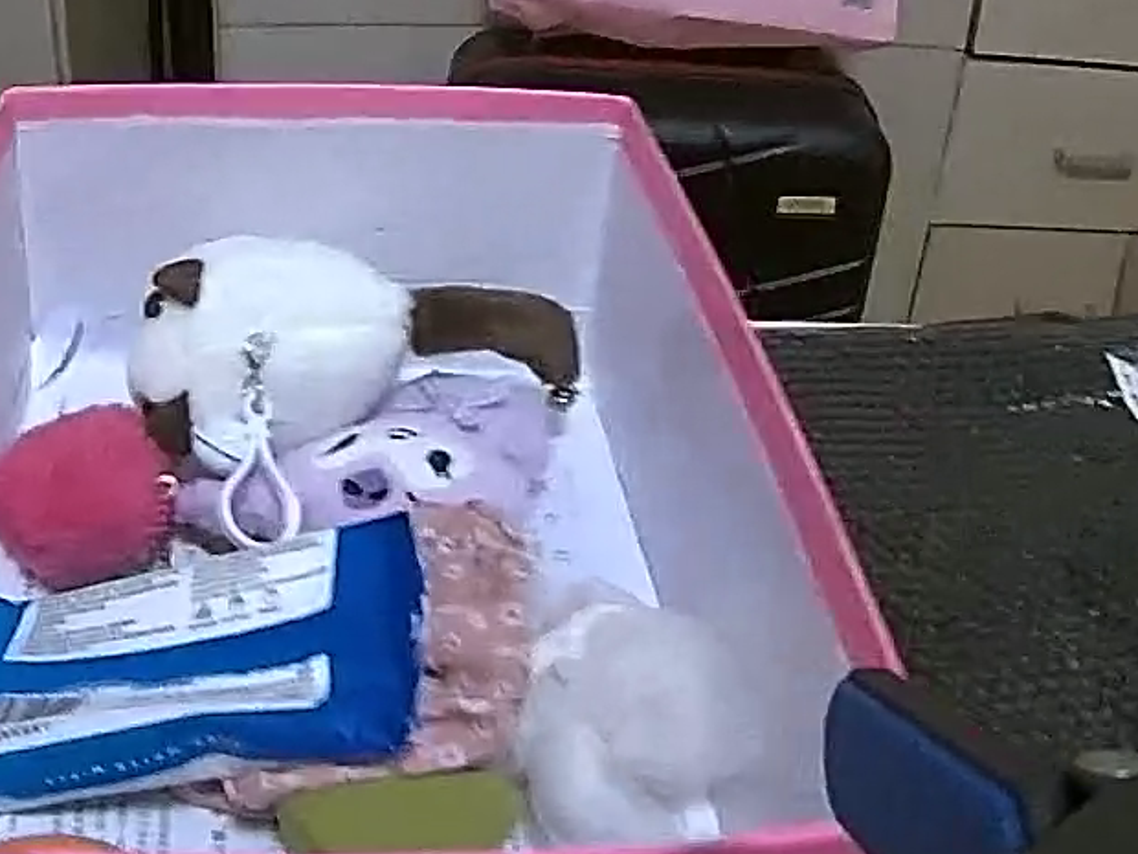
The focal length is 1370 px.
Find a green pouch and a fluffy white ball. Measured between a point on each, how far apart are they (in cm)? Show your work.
Green pouch: at (404, 814), depth ≈ 28.2 cm
Fluffy white ball: at (634, 709), depth ≈ 30.2 cm
Gap in the image plane ≈ 5.5 cm
Depth gap = 30.2 - 28.2 = 2.0 cm
Distance = √(gap in the image plane² + depth gap²) = √(5.5² + 2.0²) = 5.9 cm
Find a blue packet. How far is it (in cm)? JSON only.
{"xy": [193, 682], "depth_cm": 31.1}
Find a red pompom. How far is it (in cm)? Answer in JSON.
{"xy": [83, 489], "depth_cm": 37.0}
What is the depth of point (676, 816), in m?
0.297
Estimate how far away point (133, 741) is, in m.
0.295
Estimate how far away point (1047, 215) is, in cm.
129.5
